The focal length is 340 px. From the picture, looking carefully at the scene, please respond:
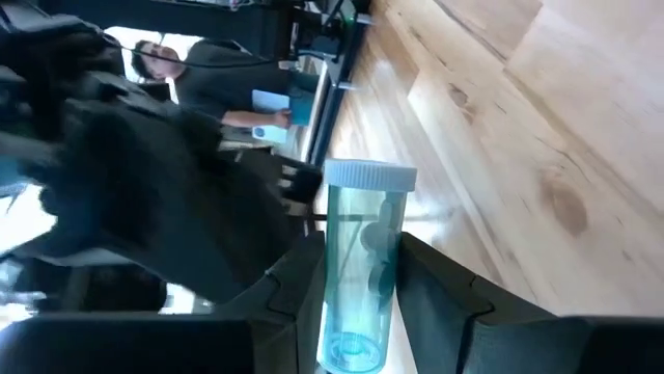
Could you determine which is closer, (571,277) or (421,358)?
(421,358)

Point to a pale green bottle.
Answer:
[360,265]

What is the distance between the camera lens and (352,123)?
0.539 meters

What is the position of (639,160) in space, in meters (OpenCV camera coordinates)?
(0.135, -0.013, 0.146)

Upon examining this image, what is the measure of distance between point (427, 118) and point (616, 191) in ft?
0.598

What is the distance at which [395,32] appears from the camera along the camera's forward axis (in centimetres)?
39.4

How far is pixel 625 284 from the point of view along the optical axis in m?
0.150

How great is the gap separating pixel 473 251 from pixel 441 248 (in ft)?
0.137

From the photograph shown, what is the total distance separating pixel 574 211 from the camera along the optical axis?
17.4 centimetres

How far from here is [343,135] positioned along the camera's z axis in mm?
580

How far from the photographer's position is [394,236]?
0.094 m

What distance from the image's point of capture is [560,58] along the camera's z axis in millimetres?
185

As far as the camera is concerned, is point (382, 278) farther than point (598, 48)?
No

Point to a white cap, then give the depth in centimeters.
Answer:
(370,175), 8.7 centimeters

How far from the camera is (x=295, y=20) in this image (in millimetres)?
491

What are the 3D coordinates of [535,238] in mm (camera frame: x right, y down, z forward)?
(118, 29, 196)

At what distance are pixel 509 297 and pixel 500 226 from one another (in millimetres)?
175

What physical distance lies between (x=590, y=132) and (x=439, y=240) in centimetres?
14.8

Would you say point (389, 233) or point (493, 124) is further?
point (493, 124)
